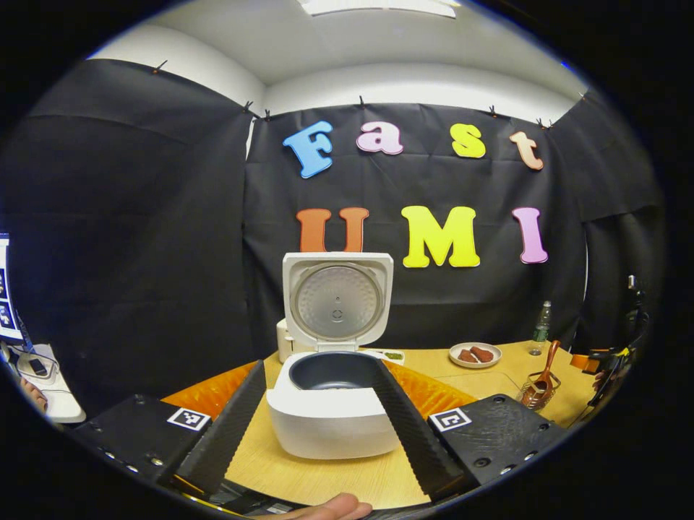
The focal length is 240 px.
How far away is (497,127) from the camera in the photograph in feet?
2.582

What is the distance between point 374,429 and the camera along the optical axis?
0.670ft

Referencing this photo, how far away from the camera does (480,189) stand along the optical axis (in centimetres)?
83.0

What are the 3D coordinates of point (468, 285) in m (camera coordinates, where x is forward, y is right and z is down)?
(0.827, 0.486, 0.114)

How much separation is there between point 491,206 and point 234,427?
1.061 metres

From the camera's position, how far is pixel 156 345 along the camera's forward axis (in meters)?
0.520

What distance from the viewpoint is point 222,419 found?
0.204 feet

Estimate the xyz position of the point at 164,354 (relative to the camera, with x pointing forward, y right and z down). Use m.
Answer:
(0.539, -0.619, 0.375)

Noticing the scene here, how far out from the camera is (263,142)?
96.0 cm

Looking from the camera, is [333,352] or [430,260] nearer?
[333,352]

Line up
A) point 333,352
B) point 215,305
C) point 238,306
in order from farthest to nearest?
point 238,306 → point 215,305 → point 333,352

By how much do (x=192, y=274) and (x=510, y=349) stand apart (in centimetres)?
118.4

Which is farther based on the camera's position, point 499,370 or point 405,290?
point 405,290

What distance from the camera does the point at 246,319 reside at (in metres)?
0.909

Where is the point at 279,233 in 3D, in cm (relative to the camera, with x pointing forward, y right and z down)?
(93.9, -28.5, -12.8)

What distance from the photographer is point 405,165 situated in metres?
0.890

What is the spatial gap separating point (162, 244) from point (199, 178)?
1.088ft

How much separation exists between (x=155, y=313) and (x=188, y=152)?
0.690 meters

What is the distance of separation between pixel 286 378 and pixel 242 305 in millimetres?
671

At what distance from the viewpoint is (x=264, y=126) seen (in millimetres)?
970

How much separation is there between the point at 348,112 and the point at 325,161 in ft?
1.167

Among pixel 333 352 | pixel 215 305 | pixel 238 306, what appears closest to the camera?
pixel 333 352

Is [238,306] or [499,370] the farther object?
[238,306]
